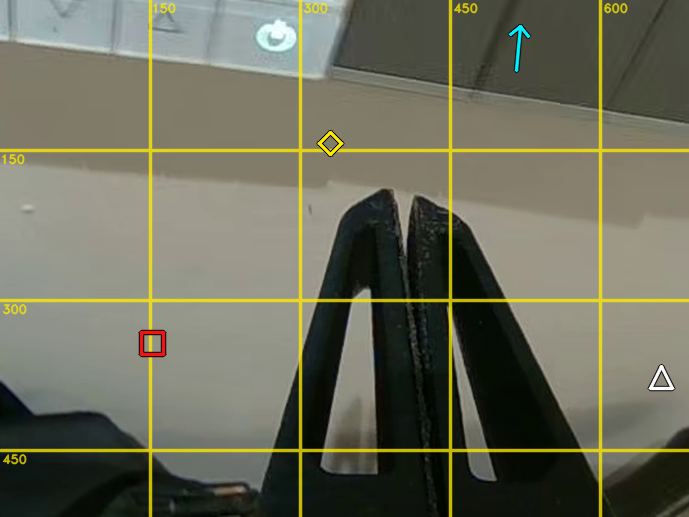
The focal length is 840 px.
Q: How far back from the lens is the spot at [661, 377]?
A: ~0.289 m
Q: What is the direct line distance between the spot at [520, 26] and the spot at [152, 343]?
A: ~0.135 m
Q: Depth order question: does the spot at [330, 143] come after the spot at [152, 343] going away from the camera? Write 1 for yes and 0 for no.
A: 0
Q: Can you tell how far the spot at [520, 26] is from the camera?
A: ~0.149 m
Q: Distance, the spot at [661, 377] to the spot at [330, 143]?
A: ~0.167 m
